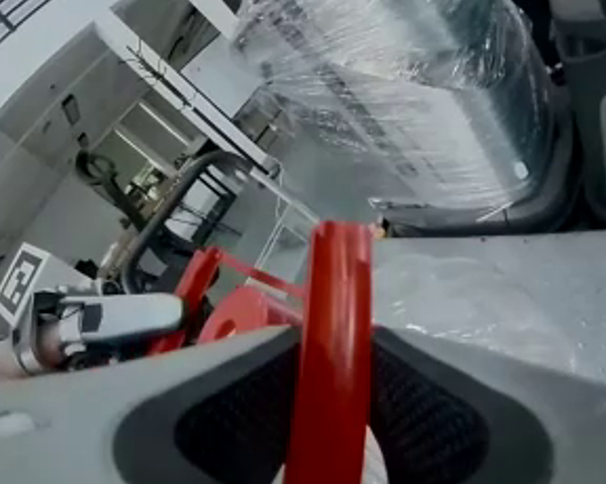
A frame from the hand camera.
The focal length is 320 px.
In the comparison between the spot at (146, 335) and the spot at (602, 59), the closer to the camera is the spot at (146, 335).
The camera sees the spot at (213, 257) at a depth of 9.5 inches.
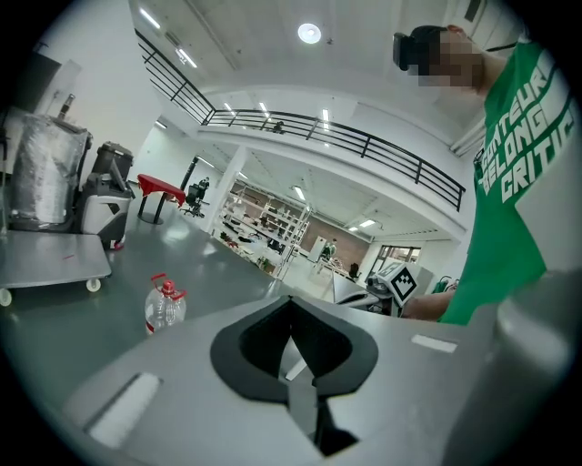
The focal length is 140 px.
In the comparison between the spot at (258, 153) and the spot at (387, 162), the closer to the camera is the spot at (387, 162).
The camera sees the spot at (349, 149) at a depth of 100.0 inches.
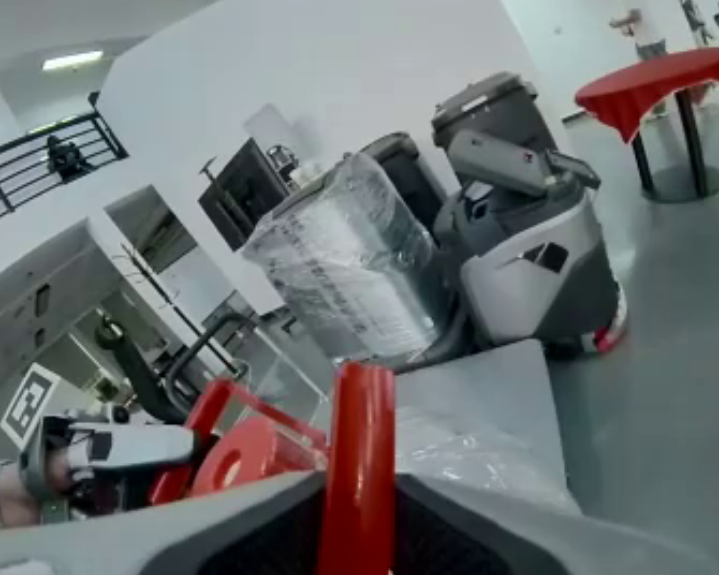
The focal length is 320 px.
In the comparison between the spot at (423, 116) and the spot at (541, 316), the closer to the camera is the spot at (541, 316).
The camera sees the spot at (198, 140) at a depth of 120.2 inches.
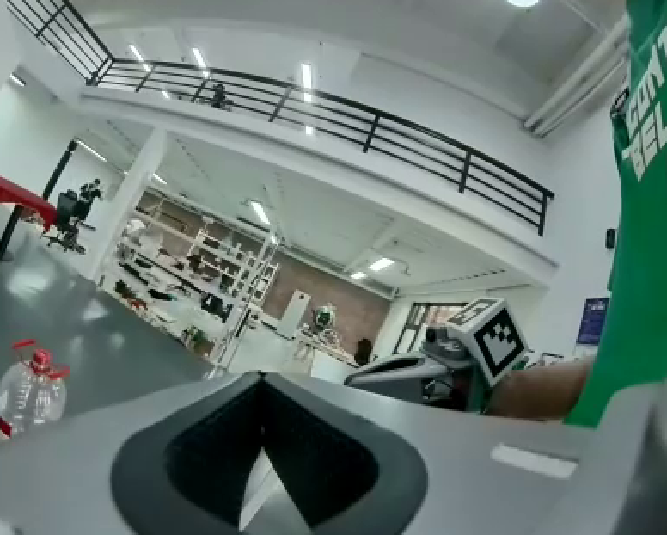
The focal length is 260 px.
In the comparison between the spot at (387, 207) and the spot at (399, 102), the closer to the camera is the spot at (387, 207).
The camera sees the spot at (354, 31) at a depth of 126.3 inches.
